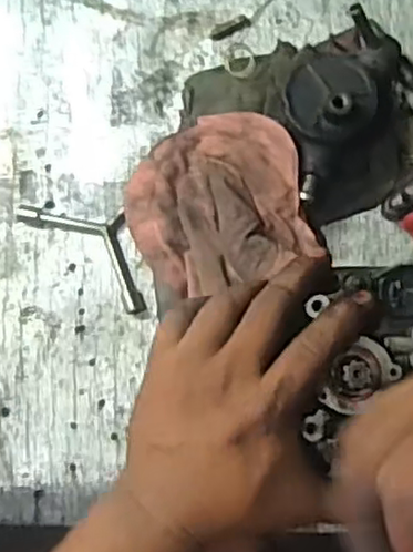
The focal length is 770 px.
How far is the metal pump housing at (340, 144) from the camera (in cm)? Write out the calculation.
Opposite edges: (315, 48), (323, 225)
Actual span ≈ 13.5 cm
Apparent span = √((323 − 315)² + (225 − 48)²) = 177 px
Depth = focal length × actual span / apparent span = 770 × 13.5 / 177 = 58.7 cm
